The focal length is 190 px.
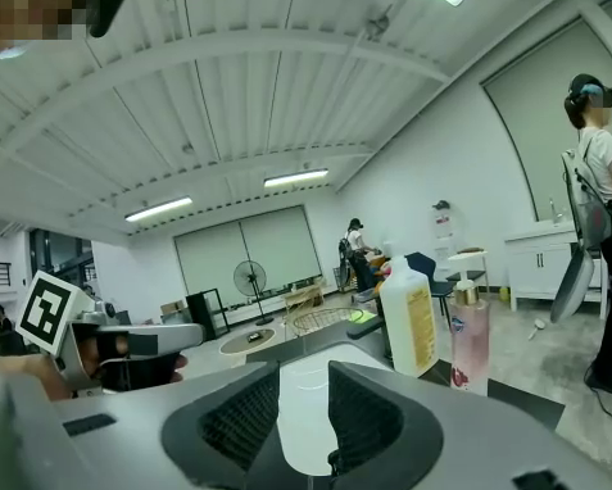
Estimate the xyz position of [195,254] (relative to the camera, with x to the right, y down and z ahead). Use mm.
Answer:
(-2688, 188, 4341)

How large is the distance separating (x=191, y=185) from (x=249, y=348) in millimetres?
2645

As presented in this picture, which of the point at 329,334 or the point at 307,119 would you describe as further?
the point at 307,119

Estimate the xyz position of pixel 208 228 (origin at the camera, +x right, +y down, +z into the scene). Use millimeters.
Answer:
(-2401, -435, 4507)

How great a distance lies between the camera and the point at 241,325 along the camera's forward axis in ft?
13.41

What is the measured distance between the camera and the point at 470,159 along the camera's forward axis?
6.531ft

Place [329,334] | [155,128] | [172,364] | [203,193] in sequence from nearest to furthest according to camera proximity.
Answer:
[172,364], [329,334], [155,128], [203,193]

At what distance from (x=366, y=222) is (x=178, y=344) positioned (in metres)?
4.53

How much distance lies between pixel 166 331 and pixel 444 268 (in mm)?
3024

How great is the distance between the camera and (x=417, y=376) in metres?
0.33

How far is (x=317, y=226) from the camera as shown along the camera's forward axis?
16.559 feet

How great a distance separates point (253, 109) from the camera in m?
2.02

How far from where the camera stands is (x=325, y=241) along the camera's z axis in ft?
16.48

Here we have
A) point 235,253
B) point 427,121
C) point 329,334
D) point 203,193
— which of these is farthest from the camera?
point 235,253

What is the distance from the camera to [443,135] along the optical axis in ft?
7.37

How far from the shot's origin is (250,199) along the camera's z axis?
4664 mm

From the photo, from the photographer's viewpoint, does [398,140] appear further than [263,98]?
Yes

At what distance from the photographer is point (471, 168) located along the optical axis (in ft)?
6.58

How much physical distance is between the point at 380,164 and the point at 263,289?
3619 millimetres

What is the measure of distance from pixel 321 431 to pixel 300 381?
0.21 metres

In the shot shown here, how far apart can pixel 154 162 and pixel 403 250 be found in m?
4.27

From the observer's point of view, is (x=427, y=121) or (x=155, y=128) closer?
(x=155, y=128)

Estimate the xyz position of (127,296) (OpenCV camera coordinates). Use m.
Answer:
(-4.366, 1.145, 3.595)
